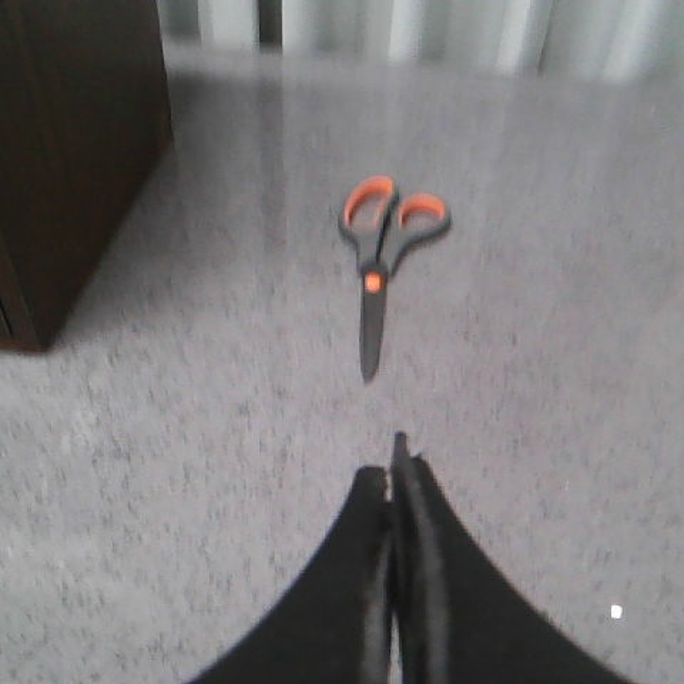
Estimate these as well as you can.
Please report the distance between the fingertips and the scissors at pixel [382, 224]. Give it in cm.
38.4 centimeters.
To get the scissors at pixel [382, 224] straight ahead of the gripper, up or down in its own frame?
Down.
